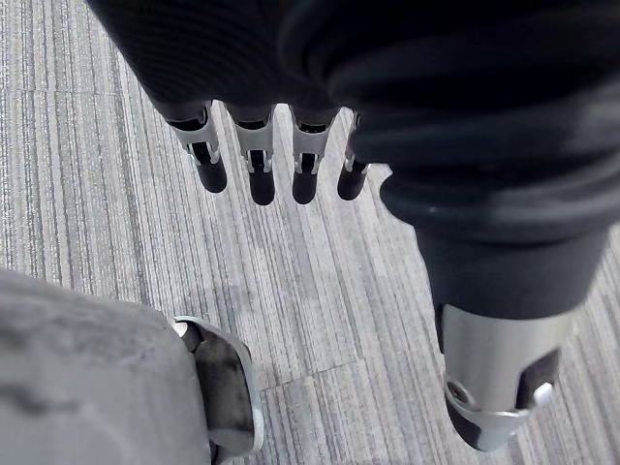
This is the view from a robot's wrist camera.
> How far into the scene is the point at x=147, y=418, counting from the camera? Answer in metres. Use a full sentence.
The point at x=147, y=418 appears at a camera distance of 0.131 metres.
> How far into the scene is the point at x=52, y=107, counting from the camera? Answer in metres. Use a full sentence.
The image puts the point at x=52, y=107 at a depth of 0.379 metres.
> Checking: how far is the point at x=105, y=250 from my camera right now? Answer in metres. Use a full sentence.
The camera is separated from the point at x=105, y=250 by 0.365 metres.
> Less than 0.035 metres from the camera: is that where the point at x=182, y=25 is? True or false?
false
